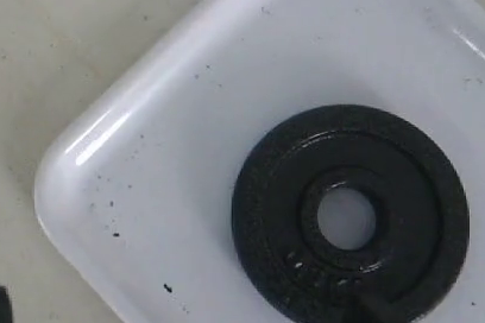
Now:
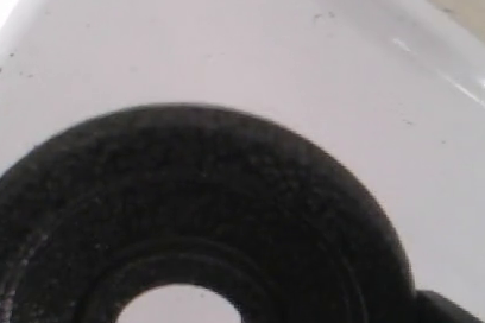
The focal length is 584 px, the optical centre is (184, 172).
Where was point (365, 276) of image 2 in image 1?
moved
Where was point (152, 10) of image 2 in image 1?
[328, 50]
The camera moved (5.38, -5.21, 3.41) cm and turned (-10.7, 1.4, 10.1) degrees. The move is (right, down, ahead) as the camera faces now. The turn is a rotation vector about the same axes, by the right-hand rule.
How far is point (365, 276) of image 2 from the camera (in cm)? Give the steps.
Match in image 1: it moved, so can't triangulate
Depth ≈ 9.3 cm
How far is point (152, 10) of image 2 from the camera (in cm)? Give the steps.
Match in image 1: (328, 50)
Lens distortion: small
With the camera's turn undone = (328, 50) rotated by (10.7, -1.4, -10.1) degrees = (287, -93)
Shift in x = 287 - 152 = 135 px
Pixels from centre = 287 - 184 = 103 px
Depth = (focal length × move right - pixels from centre × move ahead) / shift = (584 × 5.38 - 103 × 3.41) / 135 = (3141.92 - 351.23) / 135 = 2790.69 / 135 = 20.7 cm
